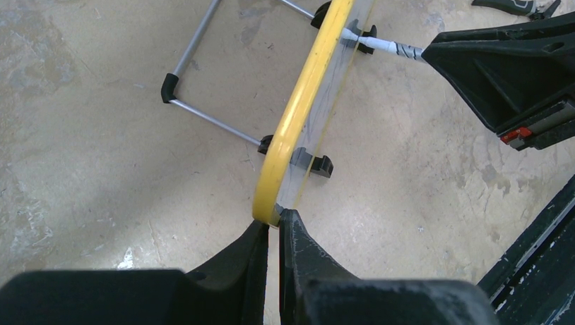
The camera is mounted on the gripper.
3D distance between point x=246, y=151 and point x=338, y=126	0.10 m
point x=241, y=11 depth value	0.31 m
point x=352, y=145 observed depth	0.32 m
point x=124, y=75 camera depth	0.27 m
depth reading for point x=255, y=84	0.30 m
